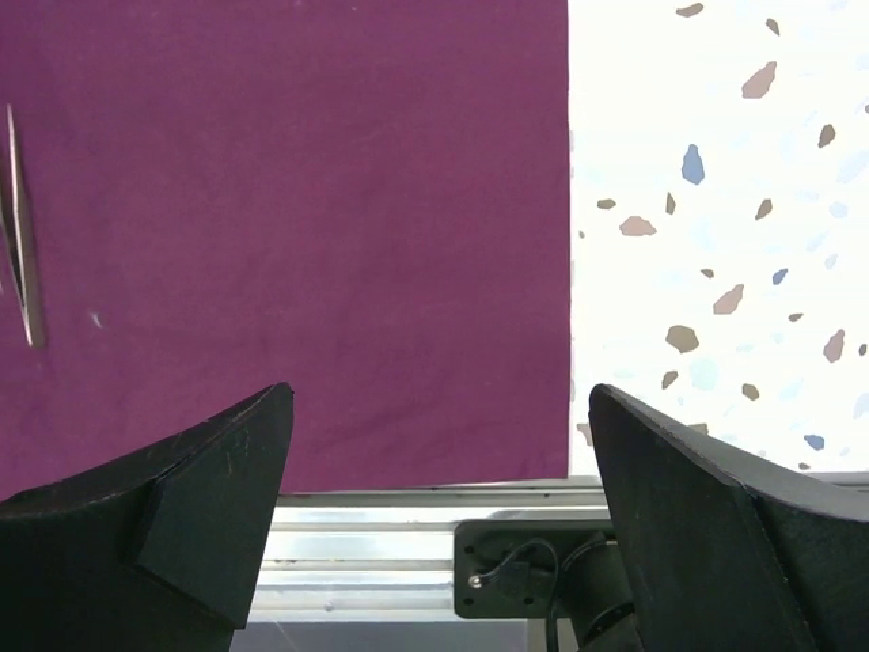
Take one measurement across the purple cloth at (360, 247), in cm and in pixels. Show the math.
True span ≈ 30.1 cm
Opposite edges: (37, 247), (568, 247)
Span in the image = 568 − 37 = 531 px
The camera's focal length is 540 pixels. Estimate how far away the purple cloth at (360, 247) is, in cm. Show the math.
Distance from the camera = focal length × true span ÷ span in the image = 540 × 30.1 ÷ 531 = 30.6 cm
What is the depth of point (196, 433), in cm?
10.4
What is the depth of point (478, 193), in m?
0.294
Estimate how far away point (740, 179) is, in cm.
29.6
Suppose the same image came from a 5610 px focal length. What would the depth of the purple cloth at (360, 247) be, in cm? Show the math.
Distance from the camera = focal length × true span ÷ span in the image = 5610 × 30.1 ÷ 531 = 318.0 cm
